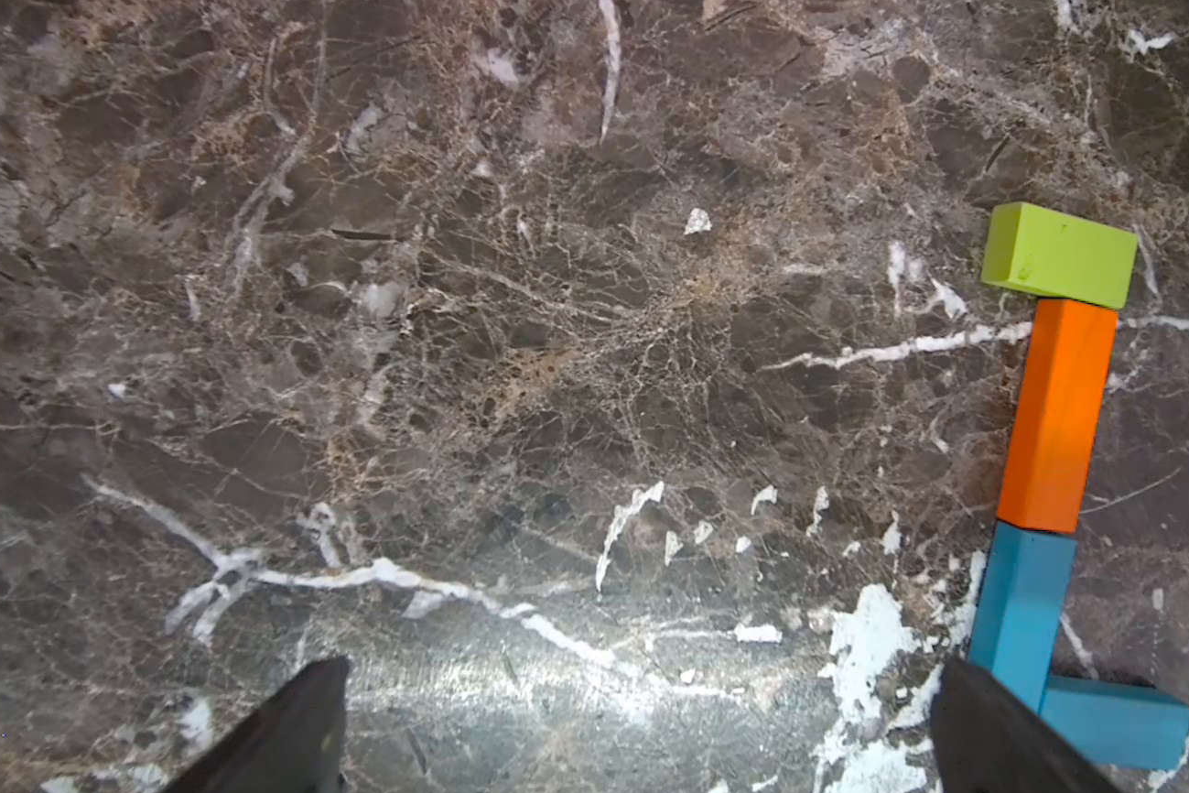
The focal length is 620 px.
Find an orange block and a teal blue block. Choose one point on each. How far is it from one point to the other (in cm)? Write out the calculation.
Orange block: at (1073, 330), depth ≈ 25.1 cm
Teal blue block: at (1030, 566), depth ≈ 25.6 cm
Offset in the image plane ≈ 9.3 cm
Depth offset = 25.6 - 25.1 = 0.5 cm
Total distance = sqrt(offset in the image plane^2 + depth offset^2) = sqrt(9.3^2 + 0.5^2) = 9.3 cm
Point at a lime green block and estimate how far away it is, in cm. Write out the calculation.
Location: (1054, 253)
Opposite edges: (1050, 297), (1069, 215)
Span in pixels = sqrt((1069 - 1050)^2 + (297 - 215)^2) = 84 px
Real span ≈ 3.2 cm
Distance = focal length * real span / span in pixels = 620 * 3.2 / 84 = 23.6 cm
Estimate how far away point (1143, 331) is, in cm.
28.0
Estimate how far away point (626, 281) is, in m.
0.218
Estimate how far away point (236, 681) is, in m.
0.198
